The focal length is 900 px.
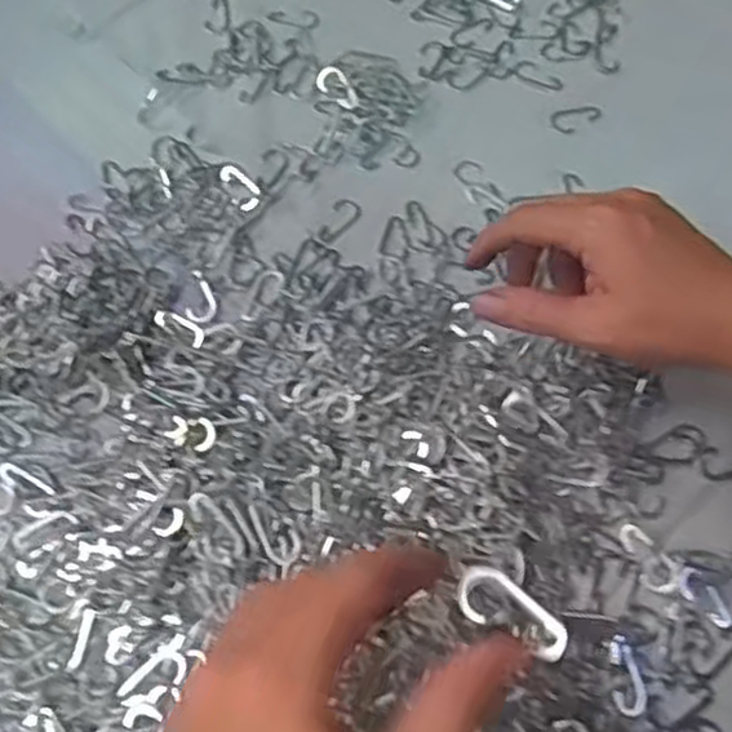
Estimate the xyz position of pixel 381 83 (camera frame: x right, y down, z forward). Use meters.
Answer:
(0.008, -0.190, 0.608)

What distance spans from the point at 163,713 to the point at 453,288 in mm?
286

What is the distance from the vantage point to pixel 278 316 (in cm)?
52.6

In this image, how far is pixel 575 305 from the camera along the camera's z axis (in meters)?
0.407

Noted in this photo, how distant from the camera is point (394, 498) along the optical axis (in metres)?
0.457

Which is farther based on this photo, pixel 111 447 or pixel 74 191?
pixel 74 191

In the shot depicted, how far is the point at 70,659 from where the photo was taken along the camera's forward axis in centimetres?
42.8

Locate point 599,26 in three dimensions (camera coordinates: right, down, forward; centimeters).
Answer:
(16.2, -23.9, 65.2)

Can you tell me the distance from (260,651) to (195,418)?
0.246 metres

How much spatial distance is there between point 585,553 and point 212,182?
0.314 metres

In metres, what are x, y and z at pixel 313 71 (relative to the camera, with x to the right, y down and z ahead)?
(-0.038, -0.202, 0.617)

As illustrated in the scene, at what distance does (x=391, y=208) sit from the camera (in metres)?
0.568

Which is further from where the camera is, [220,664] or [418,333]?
[418,333]

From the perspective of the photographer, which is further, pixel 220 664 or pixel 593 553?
pixel 593 553

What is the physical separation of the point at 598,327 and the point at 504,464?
0.316 feet

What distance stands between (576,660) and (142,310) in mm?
300

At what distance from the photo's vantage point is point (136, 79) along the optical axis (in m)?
0.607

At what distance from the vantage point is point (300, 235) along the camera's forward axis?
1.821ft

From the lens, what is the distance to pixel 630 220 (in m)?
0.400

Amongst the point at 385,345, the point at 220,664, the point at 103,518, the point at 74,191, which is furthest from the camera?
the point at 74,191

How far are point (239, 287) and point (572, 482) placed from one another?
0.221 metres

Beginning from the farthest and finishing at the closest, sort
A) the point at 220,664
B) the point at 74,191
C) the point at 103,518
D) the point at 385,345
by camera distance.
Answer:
1. the point at 74,191
2. the point at 385,345
3. the point at 103,518
4. the point at 220,664

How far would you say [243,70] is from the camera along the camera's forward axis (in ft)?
2.020
